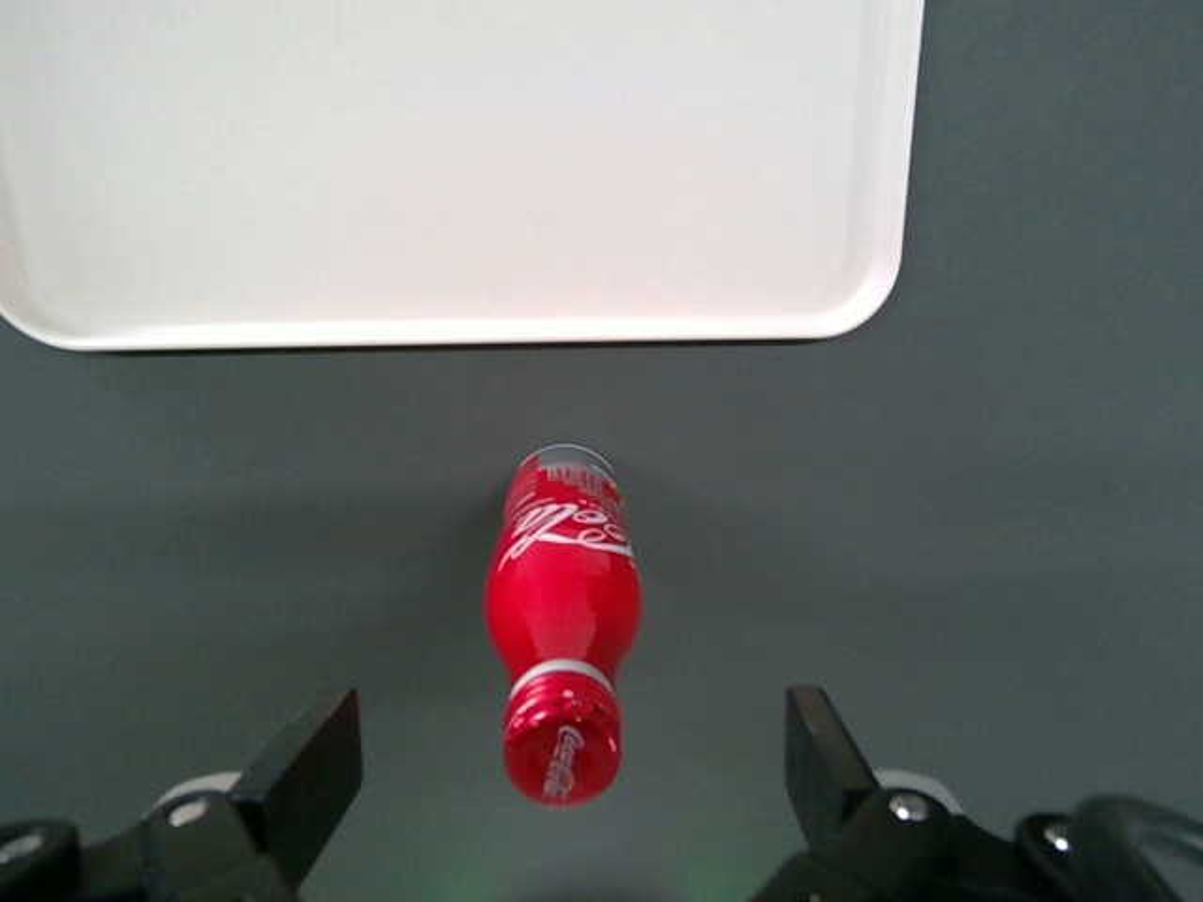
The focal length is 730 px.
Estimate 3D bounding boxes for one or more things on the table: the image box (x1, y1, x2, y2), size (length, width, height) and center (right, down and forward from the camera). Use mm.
1. red coca-cola bottle: [485, 445, 641, 806], [45, 42, 178], [-14, 36, 255] mm

